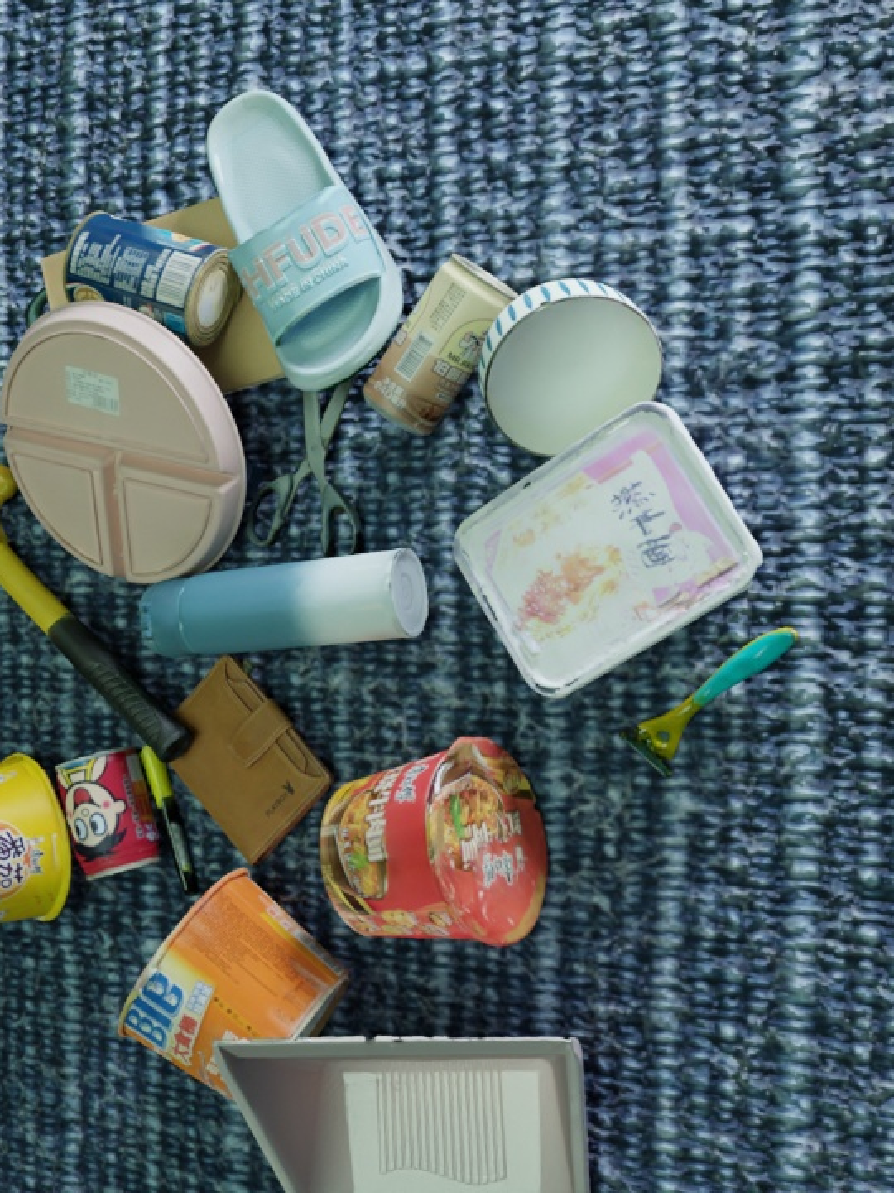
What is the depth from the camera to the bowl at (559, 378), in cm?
99.3
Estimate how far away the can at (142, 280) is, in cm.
112.6
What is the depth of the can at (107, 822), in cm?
119.5
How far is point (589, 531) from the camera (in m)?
0.965
